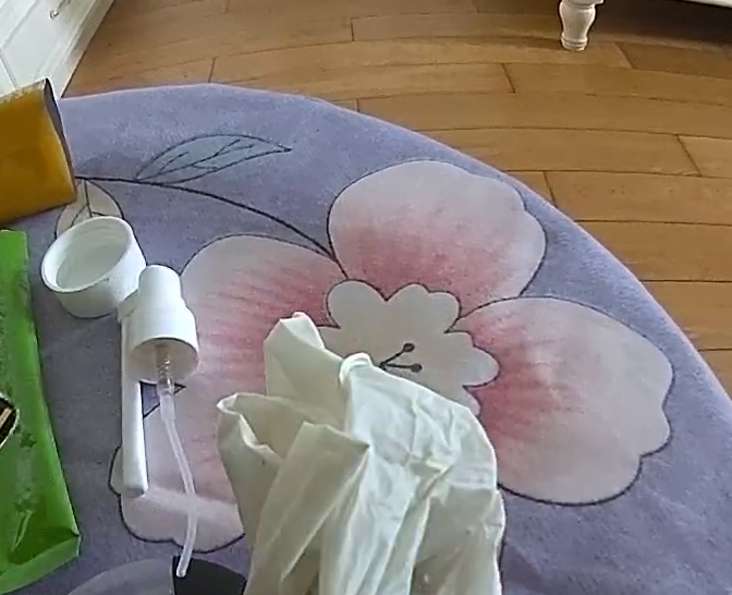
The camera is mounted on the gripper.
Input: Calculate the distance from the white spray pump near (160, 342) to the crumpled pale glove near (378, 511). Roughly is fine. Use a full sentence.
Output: Taking depth into account, the white spray pump near (160, 342) and the crumpled pale glove near (378, 511) are 12 cm apart.
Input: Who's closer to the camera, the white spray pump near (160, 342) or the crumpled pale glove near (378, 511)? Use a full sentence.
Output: Between the white spray pump near (160, 342) and the crumpled pale glove near (378, 511), the one that comes first in depth is the crumpled pale glove.
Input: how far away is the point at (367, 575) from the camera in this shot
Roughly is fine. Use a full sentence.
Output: The point at (367, 575) is at a depth of 9 cm.
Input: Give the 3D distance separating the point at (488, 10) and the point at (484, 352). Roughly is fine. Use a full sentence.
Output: Taking depth into account, the point at (488, 10) and the point at (484, 352) are 153 cm apart.
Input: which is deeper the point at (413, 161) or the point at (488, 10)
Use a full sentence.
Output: Between the point at (413, 161) and the point at (488, 10), the one lying at greater depth is the point at (488, 10).
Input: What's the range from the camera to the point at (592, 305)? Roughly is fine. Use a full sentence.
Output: The distance from the camera to the point at (592, 305) is 20 cm.
